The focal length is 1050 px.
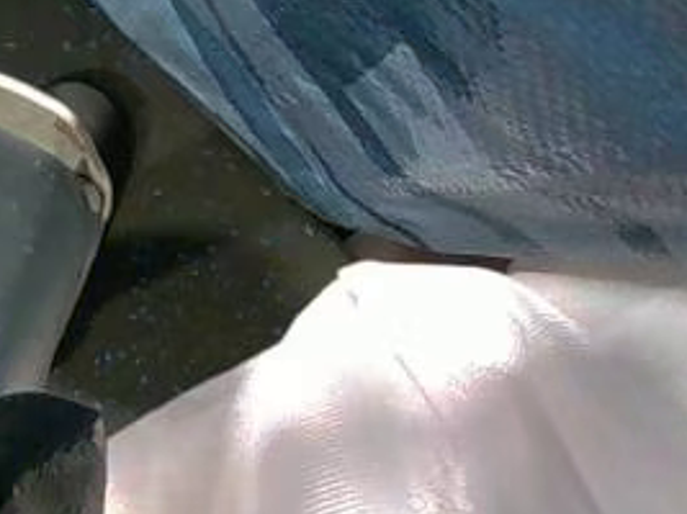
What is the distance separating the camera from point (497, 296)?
28.9 cm

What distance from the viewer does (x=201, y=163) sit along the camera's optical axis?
0.616 m

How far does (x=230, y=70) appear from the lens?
286 millimetres

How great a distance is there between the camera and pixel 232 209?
0.625 m

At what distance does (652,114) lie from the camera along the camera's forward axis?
0.492 feet

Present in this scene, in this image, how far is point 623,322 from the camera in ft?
0.853

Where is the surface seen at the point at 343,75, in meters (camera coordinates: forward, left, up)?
(0.209, 0.000, 0.036)

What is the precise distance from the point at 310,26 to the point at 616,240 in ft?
0.258

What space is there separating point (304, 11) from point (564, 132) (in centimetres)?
5.5

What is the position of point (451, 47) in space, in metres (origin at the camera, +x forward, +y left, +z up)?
(0.169, -0.017, 0.033)

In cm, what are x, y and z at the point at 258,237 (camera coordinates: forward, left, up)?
(63.2, 5.2, 1.1)

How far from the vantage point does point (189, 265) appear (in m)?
0.631

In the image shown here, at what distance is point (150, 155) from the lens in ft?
2.003

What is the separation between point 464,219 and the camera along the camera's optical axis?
24.0cm
